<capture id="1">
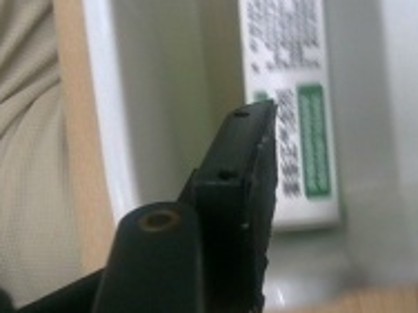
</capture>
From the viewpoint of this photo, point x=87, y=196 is 10.9 inches away.
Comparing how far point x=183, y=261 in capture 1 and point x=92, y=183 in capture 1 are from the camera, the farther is point x=92, y=183 in capture 1.
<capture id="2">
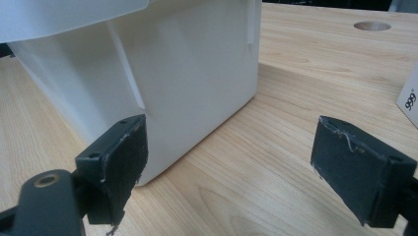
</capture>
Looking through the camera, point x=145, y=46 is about 4.4 inches away.
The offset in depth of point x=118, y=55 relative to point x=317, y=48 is -8.0 inches.
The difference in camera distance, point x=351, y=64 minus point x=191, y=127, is 3.7 inches.
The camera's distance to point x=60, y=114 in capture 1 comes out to 13.0 inches.
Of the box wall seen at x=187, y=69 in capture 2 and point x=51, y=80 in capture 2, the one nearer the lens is point x=51, y=80 in capture 2.
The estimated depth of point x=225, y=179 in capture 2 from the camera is 6.3 inches.
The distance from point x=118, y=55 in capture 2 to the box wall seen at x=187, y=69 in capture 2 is 1.9 inches.
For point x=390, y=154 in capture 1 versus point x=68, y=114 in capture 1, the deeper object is point x=68, y=114 in capture 1.
